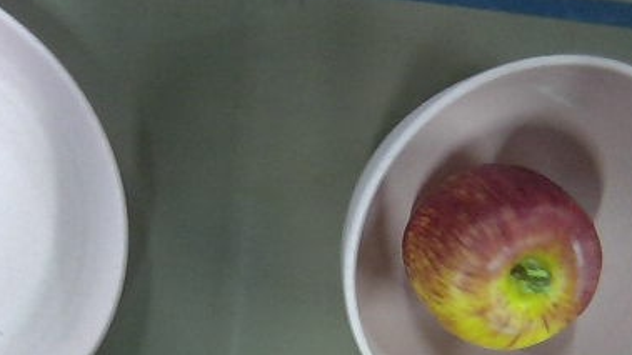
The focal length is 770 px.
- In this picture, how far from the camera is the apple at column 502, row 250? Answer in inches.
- The depth is 11.0 inches.
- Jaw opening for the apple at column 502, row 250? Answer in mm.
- I'd estimate 66 millimeters.
